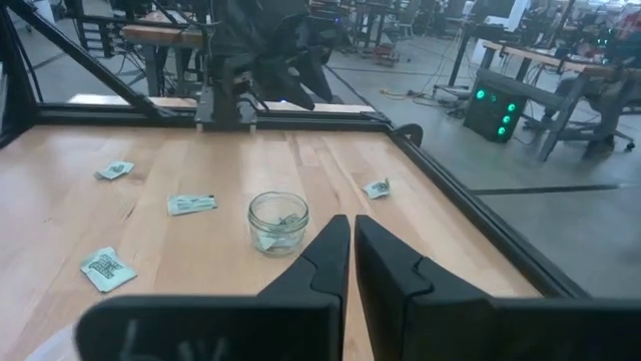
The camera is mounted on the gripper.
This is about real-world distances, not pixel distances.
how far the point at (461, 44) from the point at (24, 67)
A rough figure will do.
450 cm.

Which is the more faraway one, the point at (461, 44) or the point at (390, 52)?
The point at (390, 52).

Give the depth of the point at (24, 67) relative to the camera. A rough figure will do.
57 cm.

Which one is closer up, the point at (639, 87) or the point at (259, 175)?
The point at (259, 175).

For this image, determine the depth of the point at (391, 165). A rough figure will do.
63 cm.

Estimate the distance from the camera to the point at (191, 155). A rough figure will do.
57 cm.

